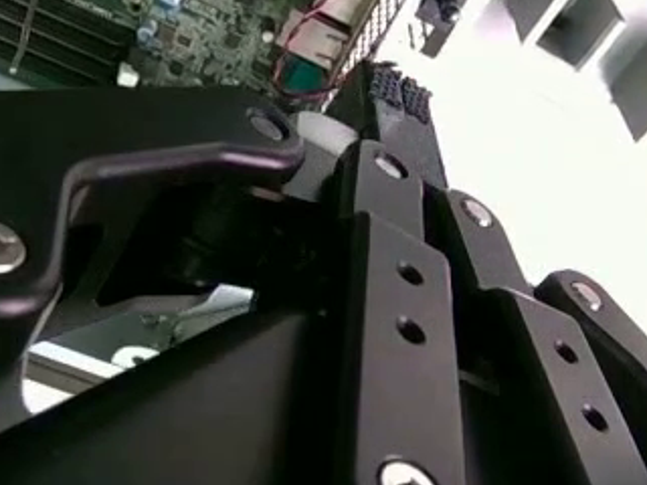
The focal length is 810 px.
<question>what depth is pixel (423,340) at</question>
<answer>0.091 meters</answer>
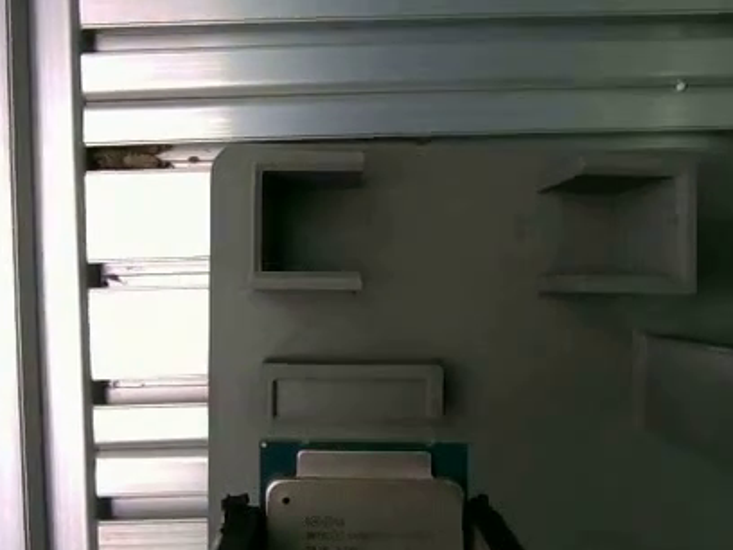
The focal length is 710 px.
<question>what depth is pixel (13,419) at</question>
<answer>0.232 meters</answer>
